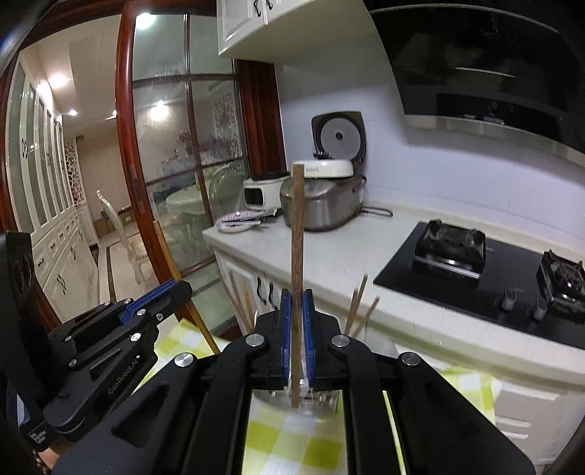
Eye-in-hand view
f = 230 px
Q1. Camera distance of the spot at pixel (448, 156) (millimeters)? Tell me briefly.
A1. The spot at pixel (448, 156) sits about 660 millimetres away.

Q2. How far is the spot at pixel (380, 384) from where the picture was taken (millimeters)? Tell me briefly.
A2. Around 56 millimetres.

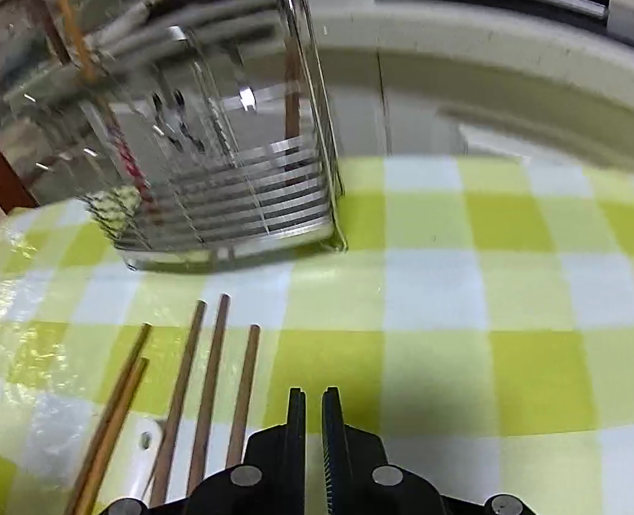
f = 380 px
Q3. Camera distance of the spot at pixel (496, 222) (millimeters)? Tell me briefly.
A3. The spot at pixel (496, 222) sits about 235 millimetres away.

Q4. How far is the spot at pixel (486, 397) from where the picture was taken (millimeters)? Tell me briefly.
A4. Around 160 millimetres.

